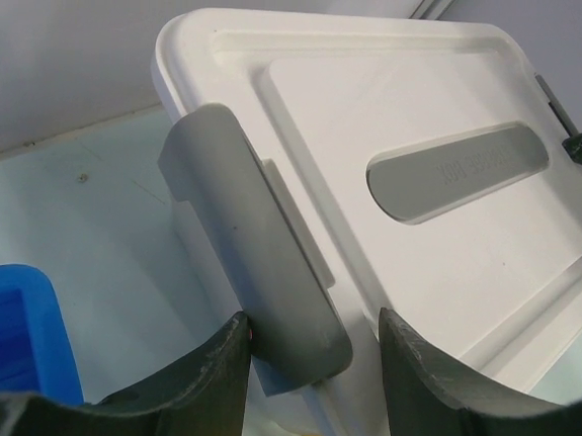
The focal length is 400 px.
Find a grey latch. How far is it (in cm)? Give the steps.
Position in the image: (211, 166)
Endpoints: (189, 114), (315, 381)
Span in pixels = √((315 - 189)² + (381 - 114)²) = 295 px
Actual span ≈ 10.2 cm
Distance from the camera = focal length × actual span / span in pixels = 400 × 10.2 / 295 = 13.8 cm
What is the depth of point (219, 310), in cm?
25.1
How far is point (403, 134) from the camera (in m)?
0.19
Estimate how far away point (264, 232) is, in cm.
13.3
